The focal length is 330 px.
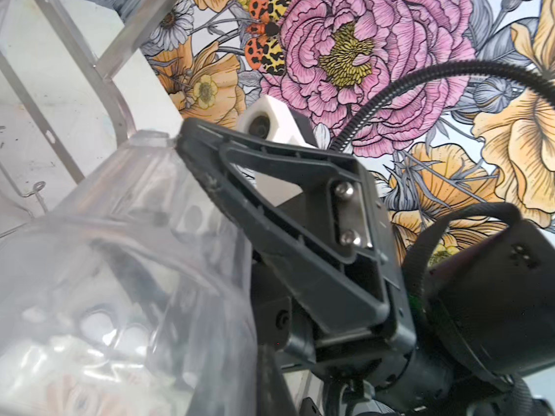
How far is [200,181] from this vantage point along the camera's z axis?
0.100 metres

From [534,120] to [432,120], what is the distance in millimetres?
137

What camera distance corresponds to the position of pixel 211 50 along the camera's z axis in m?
0.650

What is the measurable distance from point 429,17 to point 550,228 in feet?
1.200

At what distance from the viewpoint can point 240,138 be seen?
11.3 cm

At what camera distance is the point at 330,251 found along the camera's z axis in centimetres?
11.2

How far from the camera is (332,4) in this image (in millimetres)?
571

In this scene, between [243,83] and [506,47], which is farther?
[243,83]

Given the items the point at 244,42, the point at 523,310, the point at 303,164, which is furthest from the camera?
the point at 244,42

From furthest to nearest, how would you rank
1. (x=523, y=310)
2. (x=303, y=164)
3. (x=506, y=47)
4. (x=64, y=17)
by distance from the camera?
1. (x=506, y=47)
2. (x=64, y=17)
3. (x=523, y=310)
4. (x=303, y=164)

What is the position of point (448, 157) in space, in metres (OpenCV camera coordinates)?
(0.283, -0.082, 0.592)

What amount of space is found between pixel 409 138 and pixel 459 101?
3.45 inches

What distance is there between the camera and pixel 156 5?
0.206 metres

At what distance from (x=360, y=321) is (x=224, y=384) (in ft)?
0.159

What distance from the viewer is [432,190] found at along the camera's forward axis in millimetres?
612

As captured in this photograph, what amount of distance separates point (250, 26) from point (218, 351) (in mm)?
639

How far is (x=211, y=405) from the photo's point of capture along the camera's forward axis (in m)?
0.074

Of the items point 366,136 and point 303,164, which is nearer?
point 303,164

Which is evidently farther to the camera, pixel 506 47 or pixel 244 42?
pixel 244 42

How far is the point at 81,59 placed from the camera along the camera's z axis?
23.0cm

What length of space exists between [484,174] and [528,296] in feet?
1.613

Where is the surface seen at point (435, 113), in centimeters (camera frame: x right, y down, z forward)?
(25.9, -15.0, 57.8)

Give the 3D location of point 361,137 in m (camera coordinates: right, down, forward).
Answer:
(0.148, -0.123, 0.618)
